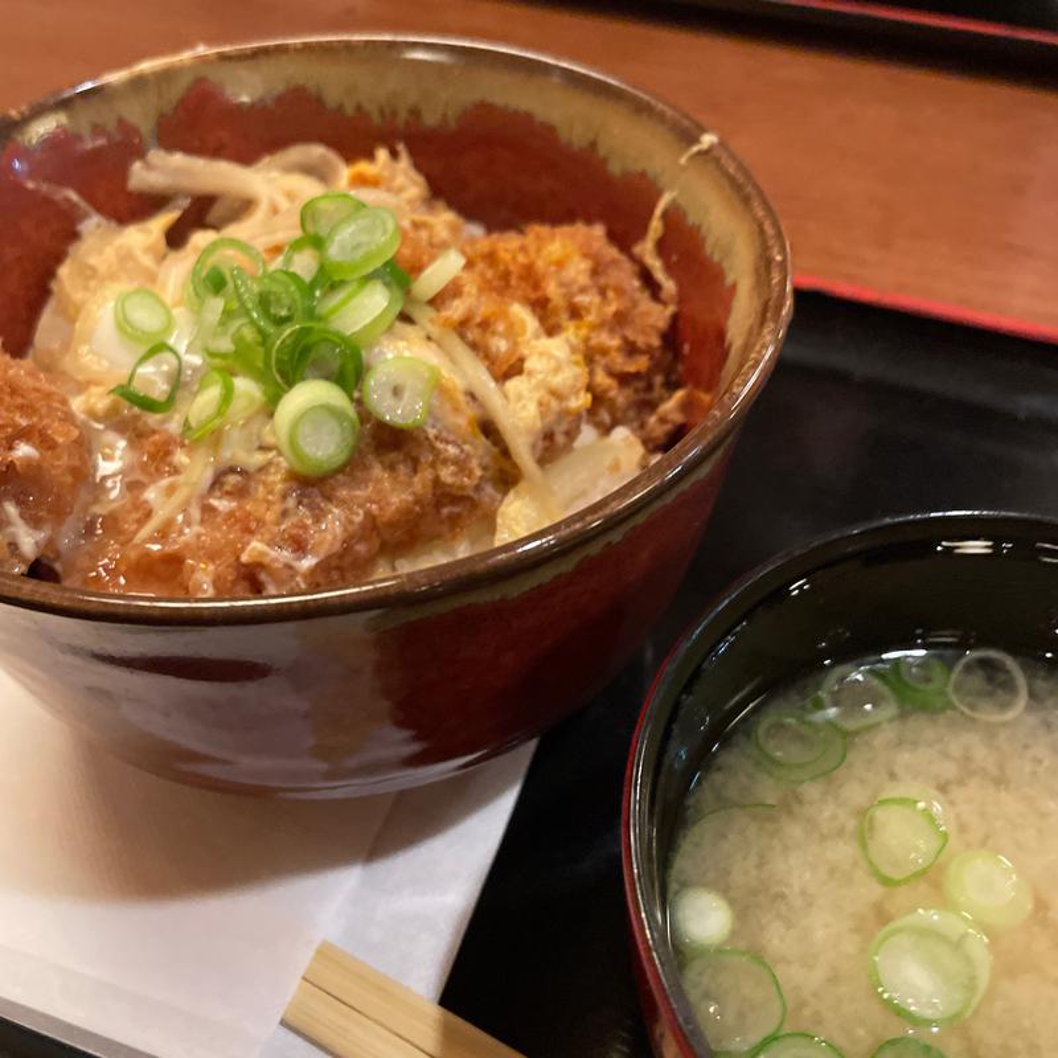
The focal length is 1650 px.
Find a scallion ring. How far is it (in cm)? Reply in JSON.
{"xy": [316, 427], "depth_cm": 27.0}
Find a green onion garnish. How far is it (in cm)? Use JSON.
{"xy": [931, 967], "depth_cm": 24.5}
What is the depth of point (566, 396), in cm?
29.1
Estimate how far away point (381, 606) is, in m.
0.226
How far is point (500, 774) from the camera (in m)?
0.288
